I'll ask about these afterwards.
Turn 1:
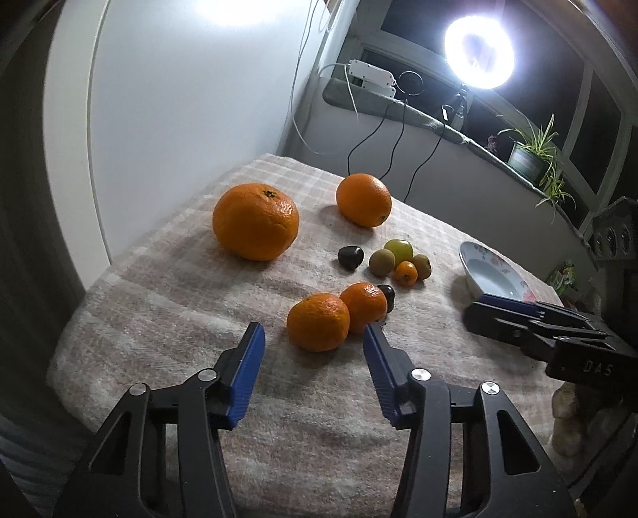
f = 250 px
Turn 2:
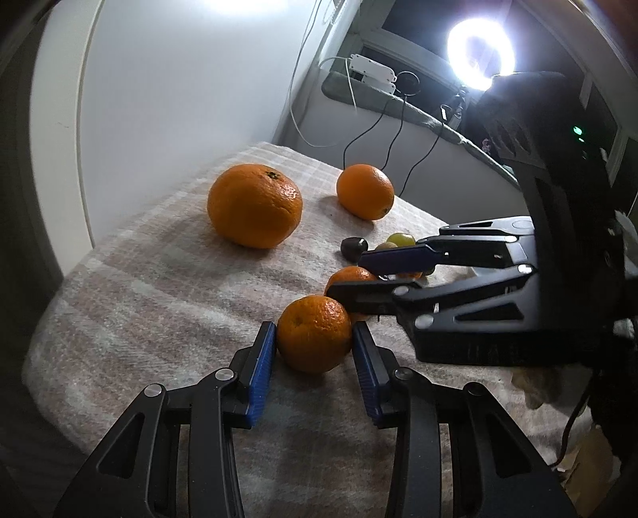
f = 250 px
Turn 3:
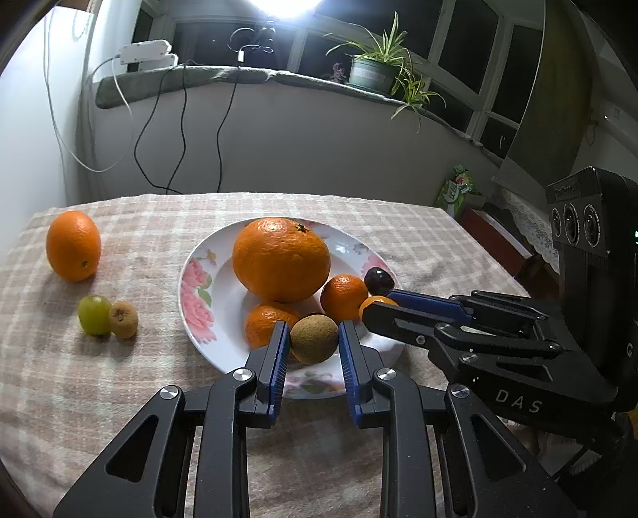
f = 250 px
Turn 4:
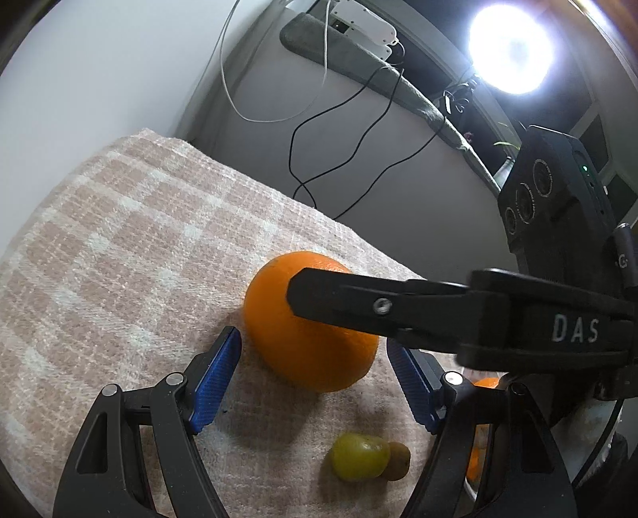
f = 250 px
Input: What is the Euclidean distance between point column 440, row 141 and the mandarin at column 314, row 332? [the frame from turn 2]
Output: 68.0 centimetres.
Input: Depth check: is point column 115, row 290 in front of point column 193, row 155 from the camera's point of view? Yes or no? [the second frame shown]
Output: Yes.
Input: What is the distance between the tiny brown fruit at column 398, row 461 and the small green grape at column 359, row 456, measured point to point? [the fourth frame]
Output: 3.5 centimetres.
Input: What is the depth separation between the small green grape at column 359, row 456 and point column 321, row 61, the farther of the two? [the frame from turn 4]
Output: 20.7 centimetres.
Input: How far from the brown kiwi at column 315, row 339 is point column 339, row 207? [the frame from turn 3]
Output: 27.9 centimetres.
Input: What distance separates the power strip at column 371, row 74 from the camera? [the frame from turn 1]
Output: 51.1 centimetres.
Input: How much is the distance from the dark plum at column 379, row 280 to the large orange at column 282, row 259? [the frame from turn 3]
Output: 8.2 centimetres.
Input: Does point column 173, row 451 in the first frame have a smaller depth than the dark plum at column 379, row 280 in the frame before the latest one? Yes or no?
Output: Yes.
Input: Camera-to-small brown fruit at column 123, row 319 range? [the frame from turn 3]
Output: 13.1 centimetres.
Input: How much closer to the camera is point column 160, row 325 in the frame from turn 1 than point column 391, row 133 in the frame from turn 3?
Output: 48.7 centimetres.
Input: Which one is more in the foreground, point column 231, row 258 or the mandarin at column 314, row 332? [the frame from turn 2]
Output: The mandarin at column 314, row 332.
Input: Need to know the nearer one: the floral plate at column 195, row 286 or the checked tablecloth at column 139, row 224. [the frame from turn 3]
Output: The floral plate.
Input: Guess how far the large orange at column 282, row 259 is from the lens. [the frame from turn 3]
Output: 15.1 centimetres.
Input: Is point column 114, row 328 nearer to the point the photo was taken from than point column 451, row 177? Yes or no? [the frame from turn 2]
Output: Yes.
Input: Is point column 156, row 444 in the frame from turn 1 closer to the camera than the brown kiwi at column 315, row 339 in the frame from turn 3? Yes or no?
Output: Yes.
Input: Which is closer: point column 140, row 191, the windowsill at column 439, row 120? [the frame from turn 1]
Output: Point column 140, row 191.
